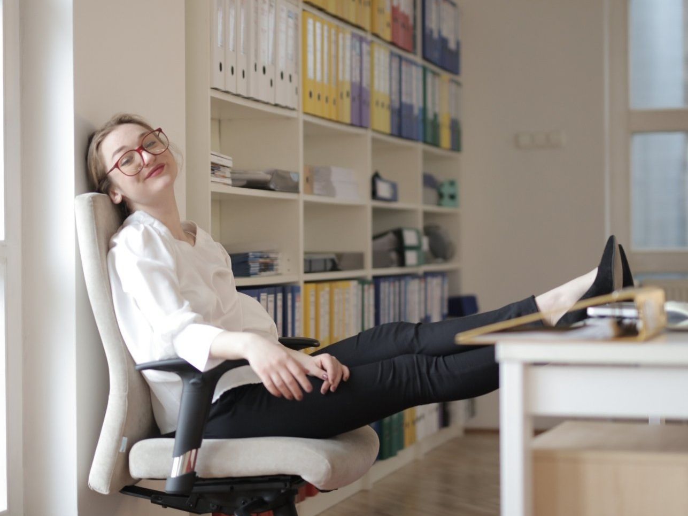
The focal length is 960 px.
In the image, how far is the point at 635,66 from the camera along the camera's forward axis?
5018 millimetres

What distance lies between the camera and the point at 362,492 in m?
3.74

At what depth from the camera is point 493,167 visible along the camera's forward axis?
16.5 feet

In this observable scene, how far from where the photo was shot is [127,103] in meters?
2.40

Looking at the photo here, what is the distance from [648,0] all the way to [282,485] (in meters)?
3.97

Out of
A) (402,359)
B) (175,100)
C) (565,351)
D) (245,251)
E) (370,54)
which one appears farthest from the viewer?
(370,54)

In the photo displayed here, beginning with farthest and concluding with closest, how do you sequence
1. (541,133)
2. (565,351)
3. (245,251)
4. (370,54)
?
(541,133)
(370,54)
(245,251)
(565,351)

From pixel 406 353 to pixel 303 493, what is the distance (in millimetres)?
1201

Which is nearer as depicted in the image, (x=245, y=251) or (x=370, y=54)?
(x=245, y=251)

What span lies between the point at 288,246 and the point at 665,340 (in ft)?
6.33

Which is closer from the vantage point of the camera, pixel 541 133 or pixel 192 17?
pixel 192 17

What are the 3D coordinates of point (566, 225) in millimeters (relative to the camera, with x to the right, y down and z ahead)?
(1163, -167, 4947)

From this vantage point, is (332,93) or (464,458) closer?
(332,93)

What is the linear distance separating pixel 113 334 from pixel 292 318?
1.14 metres

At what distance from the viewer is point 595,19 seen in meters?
4.88

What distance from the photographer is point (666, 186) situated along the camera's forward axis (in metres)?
4.98

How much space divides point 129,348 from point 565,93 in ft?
11.2

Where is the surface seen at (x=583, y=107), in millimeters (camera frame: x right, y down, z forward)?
(1241, -778, 4906)

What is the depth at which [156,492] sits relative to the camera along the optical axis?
1.99 metres

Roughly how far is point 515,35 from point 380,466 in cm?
241

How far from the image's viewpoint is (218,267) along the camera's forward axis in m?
2.40

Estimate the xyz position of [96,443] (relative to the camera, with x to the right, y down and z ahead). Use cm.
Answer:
(-58, 43, 226)

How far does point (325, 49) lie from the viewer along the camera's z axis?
3510 mm
